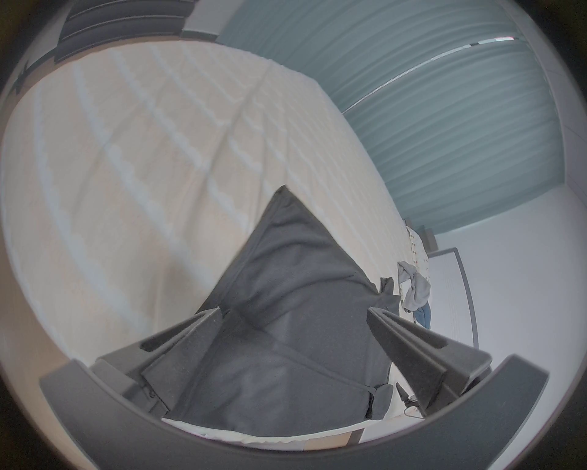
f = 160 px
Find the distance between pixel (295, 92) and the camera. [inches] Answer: About 18.2 in
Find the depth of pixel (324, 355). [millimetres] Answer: About 197 mm
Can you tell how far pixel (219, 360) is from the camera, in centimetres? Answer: About 11.6 cm
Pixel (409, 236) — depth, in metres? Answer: About 1.302 m
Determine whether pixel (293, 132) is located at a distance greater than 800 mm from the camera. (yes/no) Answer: No
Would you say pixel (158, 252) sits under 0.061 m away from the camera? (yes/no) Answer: No
